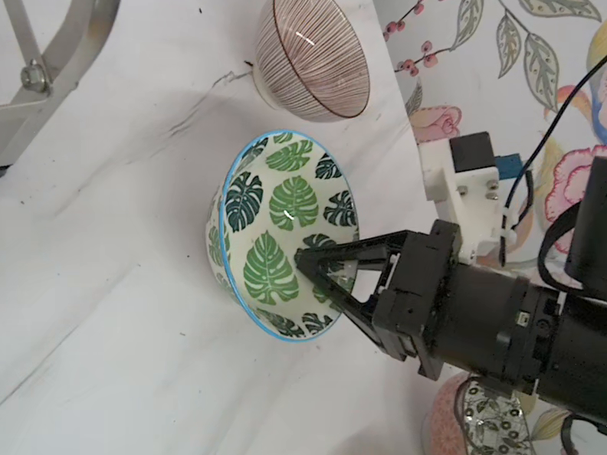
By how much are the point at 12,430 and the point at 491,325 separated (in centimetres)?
24.4

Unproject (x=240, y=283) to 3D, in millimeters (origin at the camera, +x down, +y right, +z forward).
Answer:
(34, -44, 339)

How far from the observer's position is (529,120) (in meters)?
0.627

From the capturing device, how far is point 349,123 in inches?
20.72

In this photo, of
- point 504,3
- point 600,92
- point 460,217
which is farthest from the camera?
point 504,3

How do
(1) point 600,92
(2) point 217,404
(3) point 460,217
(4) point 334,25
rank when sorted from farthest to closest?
(1) point 600,92 → (4) point 334,25 → (3) point 460,217 → (2) point 217,404

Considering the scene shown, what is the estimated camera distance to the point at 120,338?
0.275m

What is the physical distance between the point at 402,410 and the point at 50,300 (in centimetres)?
31.6

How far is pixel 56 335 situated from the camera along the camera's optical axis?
249 millimetres

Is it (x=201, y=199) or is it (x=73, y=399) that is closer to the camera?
(x=73, y=399)

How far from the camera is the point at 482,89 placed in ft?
2.150

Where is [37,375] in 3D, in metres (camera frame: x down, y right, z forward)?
(0.067, -0.130, 0.237)

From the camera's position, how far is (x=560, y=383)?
0.275m

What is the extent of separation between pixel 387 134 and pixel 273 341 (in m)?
0.298

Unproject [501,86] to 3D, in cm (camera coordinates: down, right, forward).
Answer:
(-15.7, 22.9, 64.1)

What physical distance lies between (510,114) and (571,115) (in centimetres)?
6.3

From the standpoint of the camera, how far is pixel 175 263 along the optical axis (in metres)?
0.317

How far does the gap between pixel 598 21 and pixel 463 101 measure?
0.504 feet

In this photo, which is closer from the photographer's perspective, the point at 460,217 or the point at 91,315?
the point at 91,315

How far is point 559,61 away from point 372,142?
0.235 meters

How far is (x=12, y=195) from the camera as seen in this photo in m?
0.250

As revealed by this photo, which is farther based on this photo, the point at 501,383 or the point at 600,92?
the point at 600,92

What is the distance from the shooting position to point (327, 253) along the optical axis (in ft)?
1.143
